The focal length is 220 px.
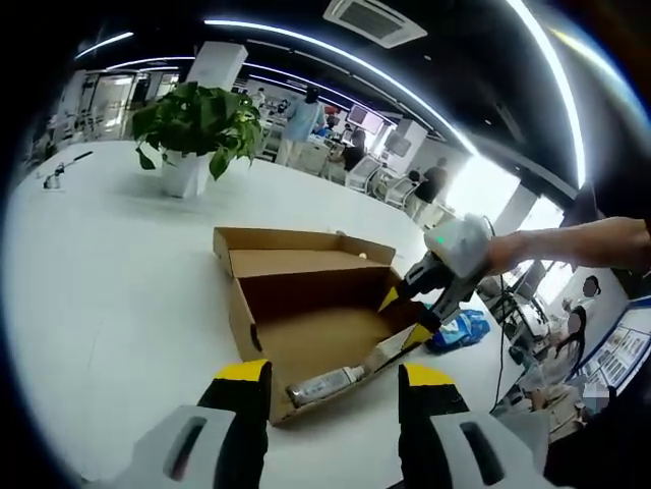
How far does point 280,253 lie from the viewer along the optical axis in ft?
1.222

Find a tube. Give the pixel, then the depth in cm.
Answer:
(323, 386), 22.5 cm

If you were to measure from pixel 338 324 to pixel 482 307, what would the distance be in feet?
2.416

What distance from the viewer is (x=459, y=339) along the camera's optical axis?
42.9 cm

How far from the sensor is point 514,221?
303.1 centimetres

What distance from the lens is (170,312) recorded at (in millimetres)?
225

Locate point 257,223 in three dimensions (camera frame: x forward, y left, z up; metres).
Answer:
(0.480, 0.182, 0.093)

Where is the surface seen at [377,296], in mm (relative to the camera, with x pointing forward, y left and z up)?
(421, -86, -68)

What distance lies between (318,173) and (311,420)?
9.901 ft

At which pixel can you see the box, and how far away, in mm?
[305, 326], 320 mm

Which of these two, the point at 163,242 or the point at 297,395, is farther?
the point at 163,242

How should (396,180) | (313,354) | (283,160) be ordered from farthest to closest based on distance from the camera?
(396,180) > (283,160) > (313,354)

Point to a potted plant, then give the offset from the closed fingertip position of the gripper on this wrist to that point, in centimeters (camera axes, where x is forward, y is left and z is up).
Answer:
[193,132], offset (17.5, 27.7, 30.8)

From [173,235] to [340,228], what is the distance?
46.7 cm

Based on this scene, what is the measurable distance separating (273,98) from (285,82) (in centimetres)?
55.8

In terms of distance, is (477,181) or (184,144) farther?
(477,181)

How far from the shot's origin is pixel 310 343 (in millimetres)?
298

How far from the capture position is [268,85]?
3.802 m

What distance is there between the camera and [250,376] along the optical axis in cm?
8.4

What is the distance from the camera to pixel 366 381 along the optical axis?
288 mm

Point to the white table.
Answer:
(102, 306)

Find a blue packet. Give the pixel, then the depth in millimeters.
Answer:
(460, 329), 446 millimeters
